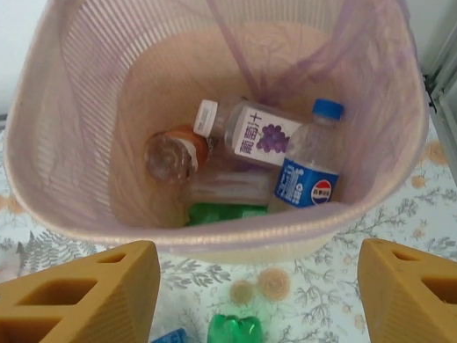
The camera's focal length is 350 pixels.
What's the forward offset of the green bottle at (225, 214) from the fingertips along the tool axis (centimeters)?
25.9 centimeters
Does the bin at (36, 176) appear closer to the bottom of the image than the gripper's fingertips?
No
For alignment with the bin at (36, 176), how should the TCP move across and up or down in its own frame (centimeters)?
Left 12.8 centimeters / down 3.9 centimeters
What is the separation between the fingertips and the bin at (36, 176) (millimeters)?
165 millimeters
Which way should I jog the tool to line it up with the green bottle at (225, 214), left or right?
Left
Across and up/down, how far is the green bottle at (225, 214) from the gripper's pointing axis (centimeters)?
Left 3.8 centimeters / down 20.1 centimeters
